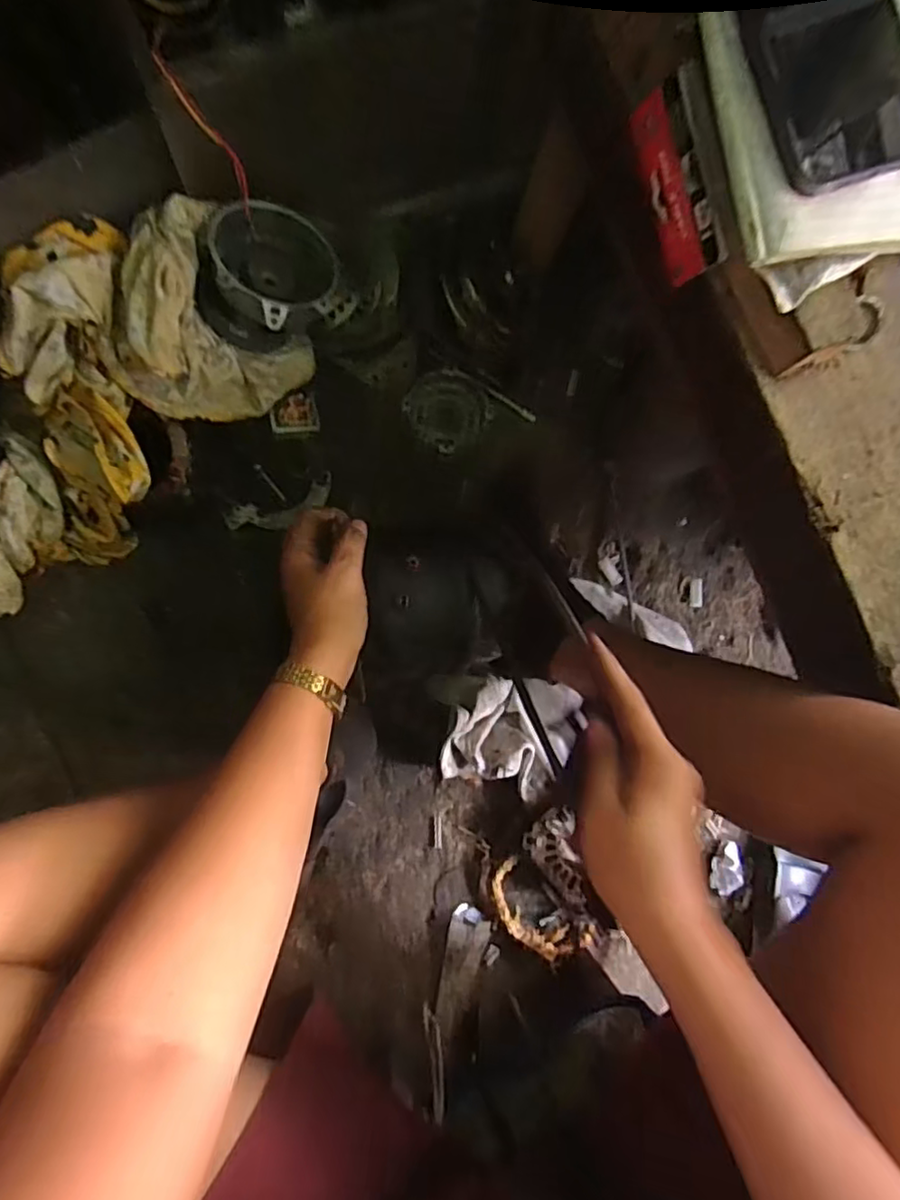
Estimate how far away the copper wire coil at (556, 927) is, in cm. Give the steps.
Edge pixels: (494, 870), (591, 948)
Real size ≈ 13.0 cm
Size in the image = √((591 − 494)² + (948 − 870)²) = 124 px
Focal length ≈ 630 px
Distance = focal length × real size ÷ size in the image = 630 × 13.0 ÷ 124 = 66.0 cm
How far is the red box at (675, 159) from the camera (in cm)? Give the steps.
Edge pixels: (661, 83), (704, 270)
Real size ≈ 11.2 cm
Size in the image = √((704 − 661)² + (270 − 83)²) = 192 px
Distance = focal length × real size ÷ size in the image = 630 × 11.2 ÷ 192 = 36.8 cm
